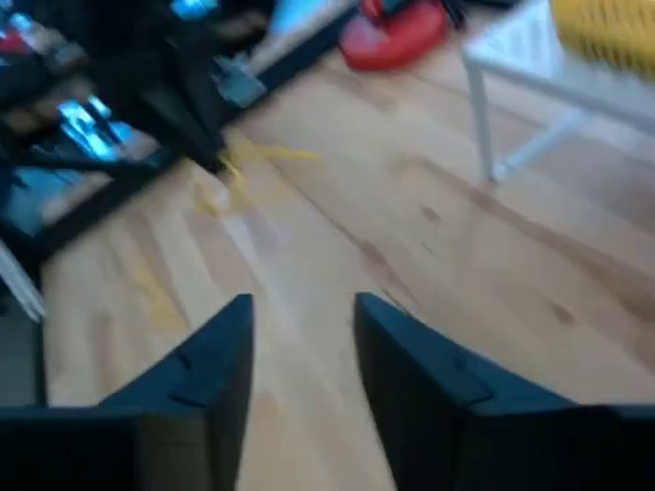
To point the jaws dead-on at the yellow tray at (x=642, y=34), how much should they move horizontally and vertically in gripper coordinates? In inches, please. 6.9in right / 3.0in up
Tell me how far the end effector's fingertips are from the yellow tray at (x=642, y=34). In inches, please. 9.6in
